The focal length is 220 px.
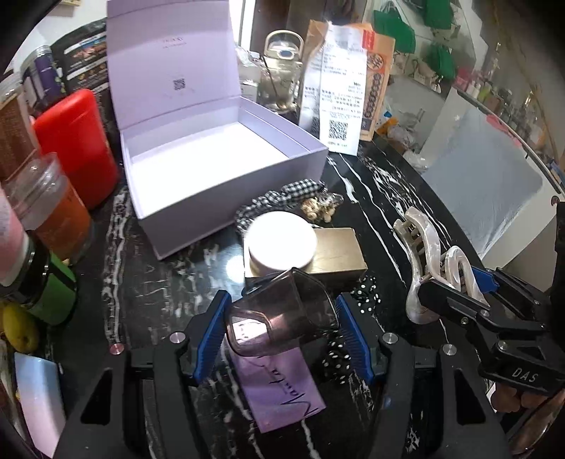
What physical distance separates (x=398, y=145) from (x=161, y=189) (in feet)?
6.242

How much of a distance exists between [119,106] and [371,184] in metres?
0.411

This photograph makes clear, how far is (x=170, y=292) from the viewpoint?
0.174m

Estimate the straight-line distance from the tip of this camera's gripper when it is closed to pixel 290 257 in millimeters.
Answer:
26

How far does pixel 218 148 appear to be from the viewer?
30.5 centimetres

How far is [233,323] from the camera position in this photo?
0.098 meters

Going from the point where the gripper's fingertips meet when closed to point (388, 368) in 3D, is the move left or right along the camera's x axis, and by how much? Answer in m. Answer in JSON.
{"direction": "right", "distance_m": 0.038}

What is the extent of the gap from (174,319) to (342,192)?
251 millimetres

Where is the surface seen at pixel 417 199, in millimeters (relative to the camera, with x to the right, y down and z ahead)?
(228, -67, 308)

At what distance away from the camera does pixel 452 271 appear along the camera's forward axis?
0.123m

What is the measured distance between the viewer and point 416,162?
4.430ft

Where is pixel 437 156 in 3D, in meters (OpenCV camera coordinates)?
(1.208, -0.640, 1.271)

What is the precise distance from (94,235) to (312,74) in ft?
1.299

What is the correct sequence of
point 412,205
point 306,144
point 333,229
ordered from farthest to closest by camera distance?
1. point 412,205
2. point 306,144
3. point 333,229

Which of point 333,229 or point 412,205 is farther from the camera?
point 412,205

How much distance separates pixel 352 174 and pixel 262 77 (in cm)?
29.6

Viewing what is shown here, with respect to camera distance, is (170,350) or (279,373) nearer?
(170,350)

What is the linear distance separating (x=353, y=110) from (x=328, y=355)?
0.355m

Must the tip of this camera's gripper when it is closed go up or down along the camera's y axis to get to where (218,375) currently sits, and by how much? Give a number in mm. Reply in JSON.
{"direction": "down", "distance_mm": 71}

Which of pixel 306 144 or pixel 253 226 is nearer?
pixel 253 226

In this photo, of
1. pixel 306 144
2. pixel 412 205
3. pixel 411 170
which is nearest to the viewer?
pixel 306 144

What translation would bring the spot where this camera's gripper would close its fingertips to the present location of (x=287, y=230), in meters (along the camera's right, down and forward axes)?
(0.004, -0.041, 0.024)

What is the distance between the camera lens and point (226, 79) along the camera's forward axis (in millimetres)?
294

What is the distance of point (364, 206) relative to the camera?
0.273m

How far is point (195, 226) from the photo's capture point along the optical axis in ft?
0.642

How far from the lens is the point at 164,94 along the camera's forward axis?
0.248 m

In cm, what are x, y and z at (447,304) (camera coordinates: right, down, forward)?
(9.7, 3.8, 9.5)
